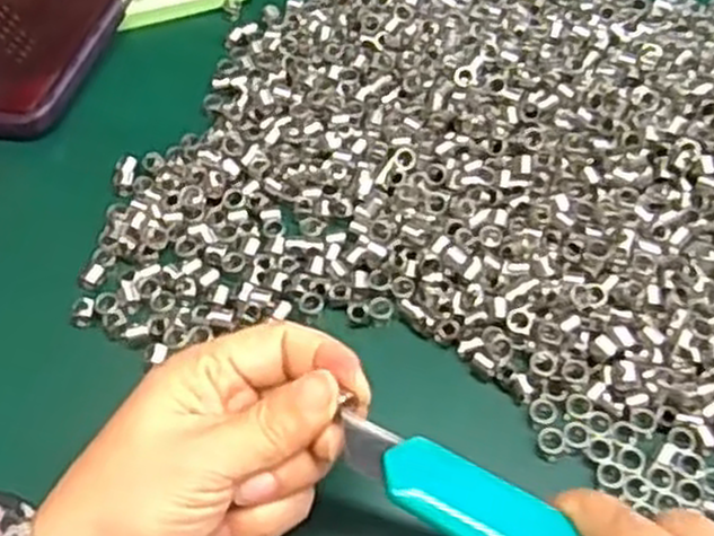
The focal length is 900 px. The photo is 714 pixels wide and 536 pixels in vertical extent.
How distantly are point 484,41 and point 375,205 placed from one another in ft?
0.366

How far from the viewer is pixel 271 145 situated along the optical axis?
429 mm

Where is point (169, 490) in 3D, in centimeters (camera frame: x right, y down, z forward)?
(-5.4, 6.3, 27.2)

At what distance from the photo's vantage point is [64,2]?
511 mm

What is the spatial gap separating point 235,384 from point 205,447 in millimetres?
29

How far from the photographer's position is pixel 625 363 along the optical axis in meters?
0.351

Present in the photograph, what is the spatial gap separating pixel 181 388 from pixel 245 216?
0.134 m

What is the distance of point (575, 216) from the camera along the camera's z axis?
38.0 centimetres

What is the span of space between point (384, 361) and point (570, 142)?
0.429 feet

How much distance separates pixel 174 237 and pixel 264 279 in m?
0.049

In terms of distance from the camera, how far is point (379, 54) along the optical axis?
453mm

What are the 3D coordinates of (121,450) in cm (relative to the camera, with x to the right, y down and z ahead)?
(-7.0, 5.4, 28.1)

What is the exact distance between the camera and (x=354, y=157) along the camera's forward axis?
0.419m

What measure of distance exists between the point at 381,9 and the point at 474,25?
0.166 feet

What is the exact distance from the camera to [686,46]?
0.425 meters

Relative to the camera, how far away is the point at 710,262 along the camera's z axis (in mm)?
365

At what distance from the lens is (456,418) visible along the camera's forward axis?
36.4cm

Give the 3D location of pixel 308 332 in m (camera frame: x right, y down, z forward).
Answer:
(-0.016, 0.021, 0.305)
